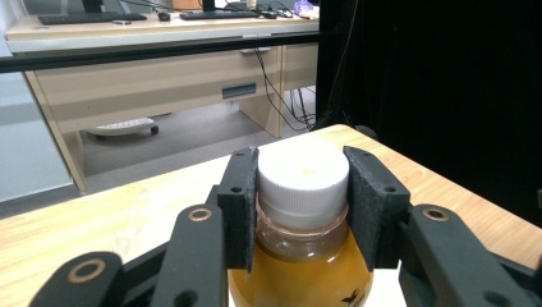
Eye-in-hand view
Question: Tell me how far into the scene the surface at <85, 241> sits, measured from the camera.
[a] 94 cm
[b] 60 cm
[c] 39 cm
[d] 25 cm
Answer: [c] 39 cm

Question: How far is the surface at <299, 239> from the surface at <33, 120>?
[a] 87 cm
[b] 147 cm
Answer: [b] 147 cm

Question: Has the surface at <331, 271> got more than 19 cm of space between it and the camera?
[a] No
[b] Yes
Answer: [a] No

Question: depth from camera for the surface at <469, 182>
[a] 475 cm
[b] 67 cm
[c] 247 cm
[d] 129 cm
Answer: [d] 129 cm

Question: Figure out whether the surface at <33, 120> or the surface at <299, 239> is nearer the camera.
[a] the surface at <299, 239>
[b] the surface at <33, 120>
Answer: [a] the surface at <299, 239>

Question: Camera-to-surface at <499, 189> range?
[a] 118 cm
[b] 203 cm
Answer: [a] 118 cm

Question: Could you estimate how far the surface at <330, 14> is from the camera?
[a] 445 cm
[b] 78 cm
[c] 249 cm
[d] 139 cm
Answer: [d] 139 cm

